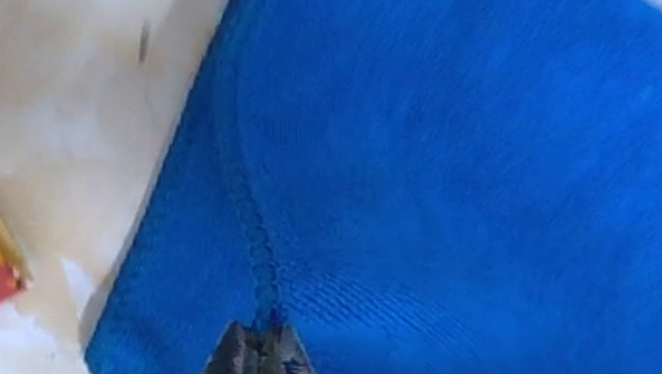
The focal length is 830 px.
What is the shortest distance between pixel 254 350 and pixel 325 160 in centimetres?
8.5

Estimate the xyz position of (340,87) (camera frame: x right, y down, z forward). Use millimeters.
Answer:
(2, -24, 204)

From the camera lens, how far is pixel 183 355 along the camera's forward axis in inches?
8.34

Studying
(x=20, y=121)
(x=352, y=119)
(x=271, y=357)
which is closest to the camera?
(x=271, y=357)

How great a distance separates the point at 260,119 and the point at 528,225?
79 millimetres

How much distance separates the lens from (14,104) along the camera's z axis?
0.609ft

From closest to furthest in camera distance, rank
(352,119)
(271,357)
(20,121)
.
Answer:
1. (271,357)
2. (20,121)
3. (352,119)

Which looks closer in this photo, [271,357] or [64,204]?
[271,357]

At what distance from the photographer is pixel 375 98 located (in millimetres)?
207

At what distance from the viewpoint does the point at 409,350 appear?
229 millimetres

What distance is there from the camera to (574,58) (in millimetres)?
219

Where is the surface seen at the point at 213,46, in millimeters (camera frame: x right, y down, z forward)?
(-28, -33, 195)

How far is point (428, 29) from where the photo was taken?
0.21 m

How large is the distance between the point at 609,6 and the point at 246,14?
9.3cm

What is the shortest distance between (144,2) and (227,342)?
90 mm

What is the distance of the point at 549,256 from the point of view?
0.761ft

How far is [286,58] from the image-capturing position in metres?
0.20

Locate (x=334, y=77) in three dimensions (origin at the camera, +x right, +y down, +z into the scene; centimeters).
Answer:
(0.0, -2.6, 20.3)

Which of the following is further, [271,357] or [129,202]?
[129,202]

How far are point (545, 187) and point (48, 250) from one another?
0.13 meters

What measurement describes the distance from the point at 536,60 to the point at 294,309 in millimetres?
88

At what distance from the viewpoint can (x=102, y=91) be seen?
0.625 ft
